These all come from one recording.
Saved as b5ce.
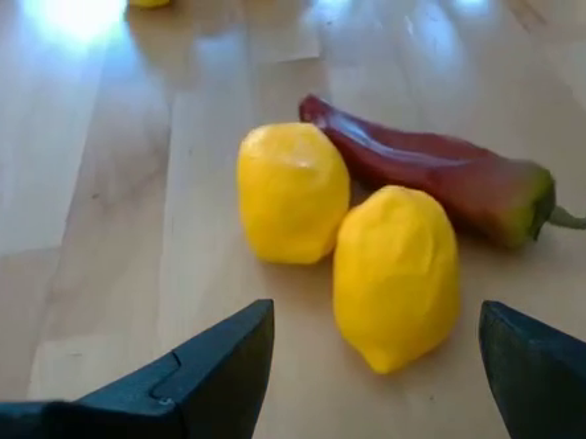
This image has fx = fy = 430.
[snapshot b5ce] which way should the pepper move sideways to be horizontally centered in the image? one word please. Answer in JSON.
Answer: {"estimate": "left"}
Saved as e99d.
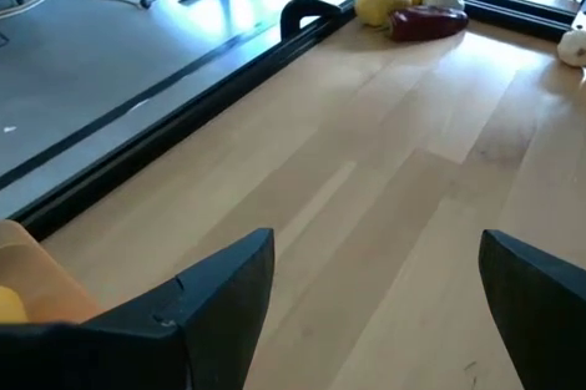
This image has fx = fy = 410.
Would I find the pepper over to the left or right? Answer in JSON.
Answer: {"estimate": "right"}
